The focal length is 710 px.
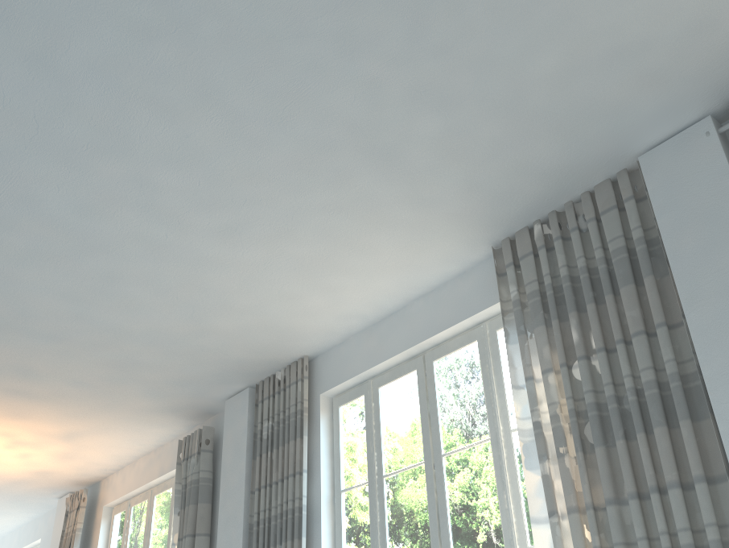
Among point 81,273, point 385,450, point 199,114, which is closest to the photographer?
point 199,114

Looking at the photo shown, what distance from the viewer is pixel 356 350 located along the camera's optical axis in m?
5.03

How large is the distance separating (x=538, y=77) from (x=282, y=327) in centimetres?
262

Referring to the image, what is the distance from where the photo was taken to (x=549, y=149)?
3.42 meters

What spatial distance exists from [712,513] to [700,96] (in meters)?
1.77

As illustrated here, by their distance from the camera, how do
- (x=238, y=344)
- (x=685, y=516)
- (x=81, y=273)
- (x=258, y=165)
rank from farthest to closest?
1. (x=238, y=344)
2. (x=81, y=273)
3. (x=258, y=165)
4. (x=685, y=516)

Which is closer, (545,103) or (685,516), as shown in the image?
(685,516)

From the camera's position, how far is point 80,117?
3.12 metres

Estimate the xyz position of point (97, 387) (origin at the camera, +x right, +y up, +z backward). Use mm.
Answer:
(-2130, -904, -5722)

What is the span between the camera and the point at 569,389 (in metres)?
3.42

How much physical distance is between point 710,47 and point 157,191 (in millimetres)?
2593

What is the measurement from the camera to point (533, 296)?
3.78 m

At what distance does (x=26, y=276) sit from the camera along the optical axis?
4.23 meters

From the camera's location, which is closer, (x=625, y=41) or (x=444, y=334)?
(x=625, y=41)

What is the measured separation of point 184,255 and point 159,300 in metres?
0.60

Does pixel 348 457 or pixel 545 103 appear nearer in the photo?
pixel 545 103

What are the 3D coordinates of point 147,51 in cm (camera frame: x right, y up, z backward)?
(-85, 87, -282)

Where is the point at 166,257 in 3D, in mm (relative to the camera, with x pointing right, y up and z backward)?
(-1134, 94, -4116)

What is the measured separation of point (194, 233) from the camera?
3.92m

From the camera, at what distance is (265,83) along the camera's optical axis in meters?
2.99

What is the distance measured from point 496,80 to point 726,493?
1.90m

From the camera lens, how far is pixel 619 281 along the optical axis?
133 inches

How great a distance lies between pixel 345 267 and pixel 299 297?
18.4 inches
